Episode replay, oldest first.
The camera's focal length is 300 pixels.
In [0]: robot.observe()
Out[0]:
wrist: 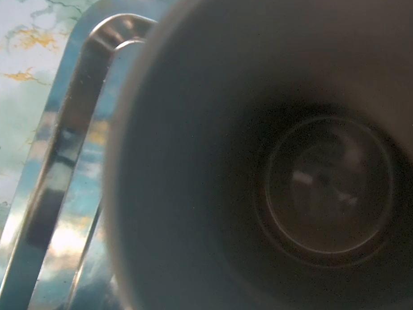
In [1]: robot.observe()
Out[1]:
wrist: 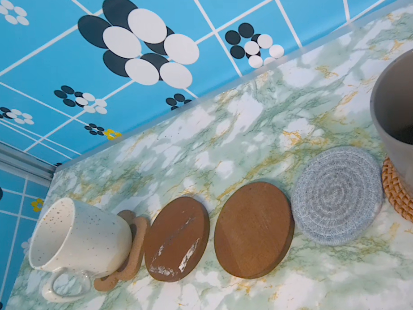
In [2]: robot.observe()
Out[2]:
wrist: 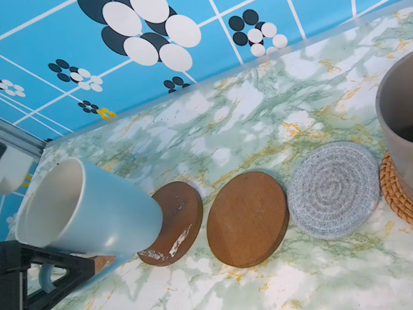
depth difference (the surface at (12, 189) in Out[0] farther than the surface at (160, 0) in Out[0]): 3.2 cm
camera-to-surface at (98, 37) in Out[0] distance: 19.2 cm
